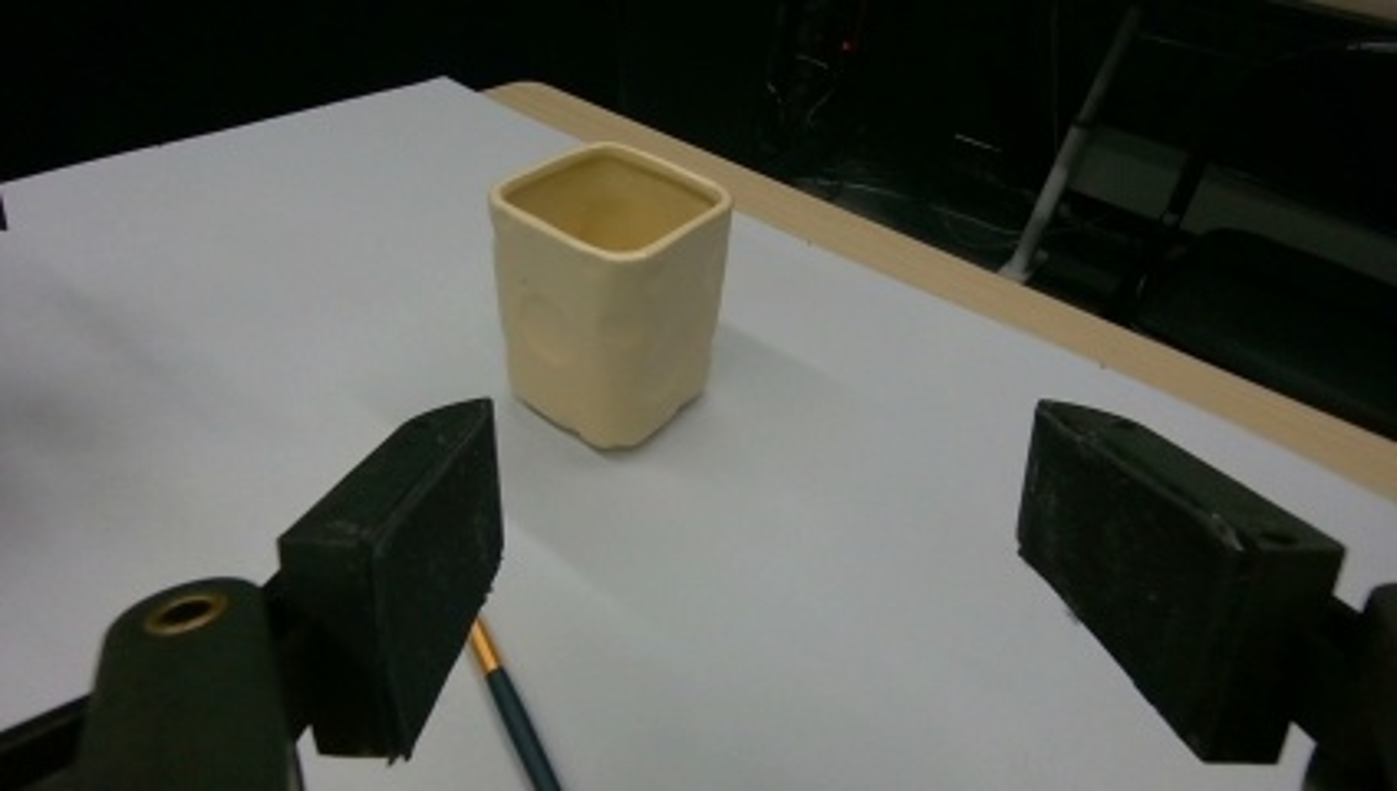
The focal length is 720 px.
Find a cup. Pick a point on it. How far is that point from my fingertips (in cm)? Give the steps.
Where the fingertips would meet: pixel (753, 435), depth ≈ 11.2 cm
Cup: pixel (614, 222), depth ≈ 34.7 cm
Ahead = object depth − fingertip depth = 34.7 − 11.2 = 23.5 cm
Right of the fingertips ≈ -4.9 cm
Down from the fingertips ≈ -8.9 cm
Distance = √(ahead² + right² + down²) = √(23.5² + (-4.9)² + (-8.9)²) = 25.6 cm
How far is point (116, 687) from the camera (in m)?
0.051
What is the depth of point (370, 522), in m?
0.064
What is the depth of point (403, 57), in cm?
140.1
